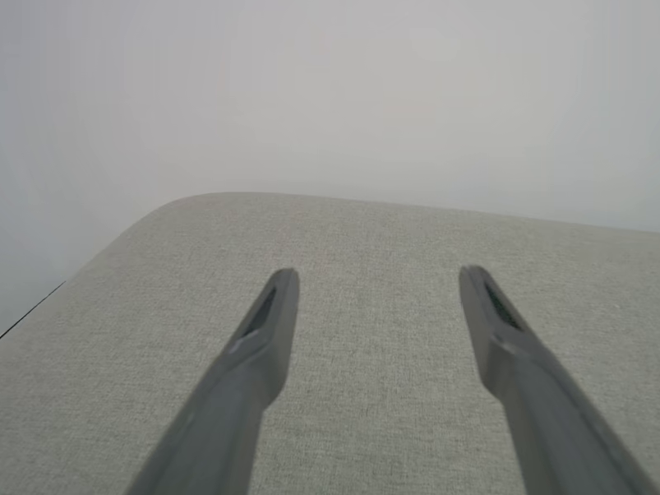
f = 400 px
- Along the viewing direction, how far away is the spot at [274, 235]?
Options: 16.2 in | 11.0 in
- 16.2 in
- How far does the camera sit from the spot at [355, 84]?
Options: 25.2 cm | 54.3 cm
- 54.3 cm
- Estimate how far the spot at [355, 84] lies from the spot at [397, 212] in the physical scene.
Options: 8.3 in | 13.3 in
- 8.3 in
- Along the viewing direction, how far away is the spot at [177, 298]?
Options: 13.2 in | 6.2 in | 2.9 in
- 13.2 in
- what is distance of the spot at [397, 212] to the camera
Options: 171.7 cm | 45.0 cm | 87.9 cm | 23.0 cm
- 45.0 cm
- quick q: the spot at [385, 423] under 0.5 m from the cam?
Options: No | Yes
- Yes
